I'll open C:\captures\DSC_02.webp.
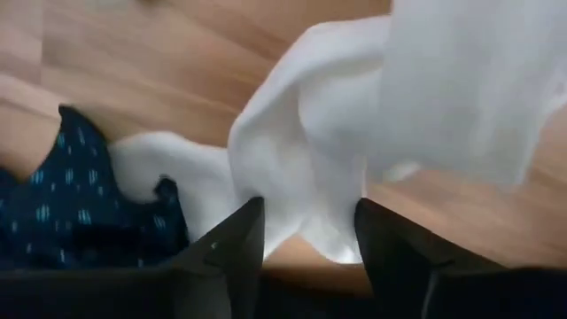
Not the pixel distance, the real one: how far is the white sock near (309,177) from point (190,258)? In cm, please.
approximately 6.4 cm

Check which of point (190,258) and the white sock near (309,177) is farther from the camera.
the white sock near (309,177)

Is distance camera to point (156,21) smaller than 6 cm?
no

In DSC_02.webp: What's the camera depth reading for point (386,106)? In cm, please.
approximately 10.7 cm

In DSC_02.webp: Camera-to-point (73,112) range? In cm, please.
approximately 10.7 cm

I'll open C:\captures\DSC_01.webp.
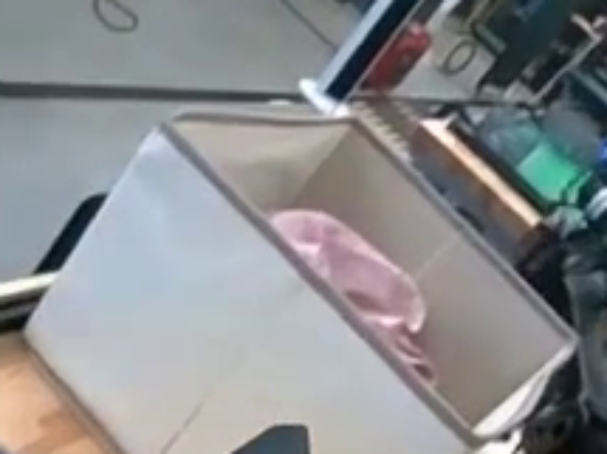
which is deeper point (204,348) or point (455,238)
point (455,238)

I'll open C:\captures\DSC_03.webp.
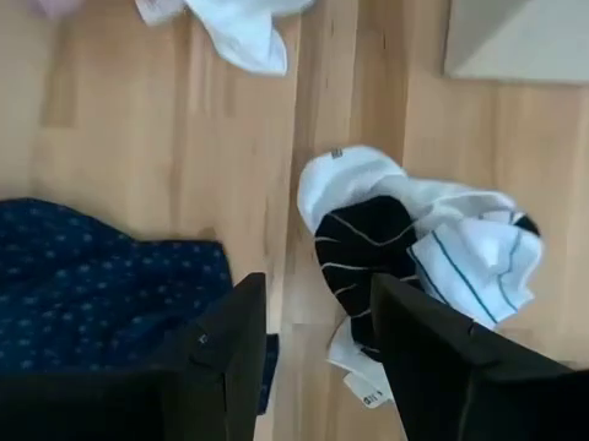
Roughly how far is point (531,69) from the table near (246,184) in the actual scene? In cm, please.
approximately 22.6 cm

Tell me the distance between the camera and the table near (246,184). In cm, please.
approximately 32.6 cm

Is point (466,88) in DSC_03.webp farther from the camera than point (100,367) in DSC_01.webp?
no

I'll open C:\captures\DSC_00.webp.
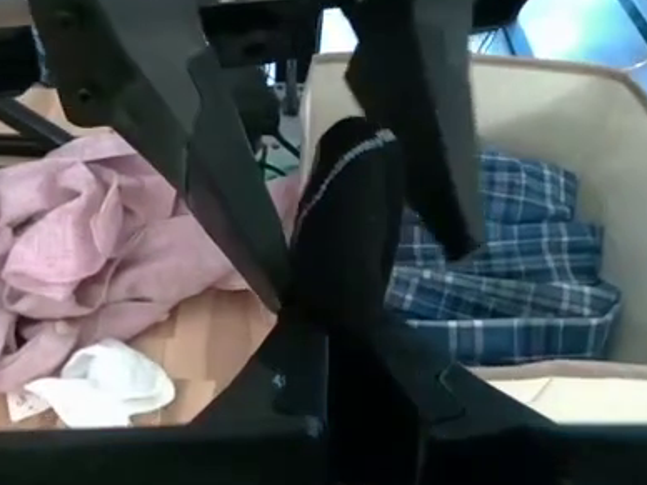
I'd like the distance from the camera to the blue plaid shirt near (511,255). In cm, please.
approximately 45.6 cm

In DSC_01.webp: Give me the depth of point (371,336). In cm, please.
approximately 53.9 cm

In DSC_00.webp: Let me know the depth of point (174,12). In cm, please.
approximately 9.9 cm

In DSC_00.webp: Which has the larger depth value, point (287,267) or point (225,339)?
point (225,339)

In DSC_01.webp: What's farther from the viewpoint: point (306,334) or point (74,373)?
point (74,373)

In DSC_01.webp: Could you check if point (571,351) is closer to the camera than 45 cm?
no

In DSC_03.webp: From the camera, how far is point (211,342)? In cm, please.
approximately 6.6 cm

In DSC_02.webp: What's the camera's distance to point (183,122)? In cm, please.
approximately 11.2 cm

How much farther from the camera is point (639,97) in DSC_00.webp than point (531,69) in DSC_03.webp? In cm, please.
18.9 cm

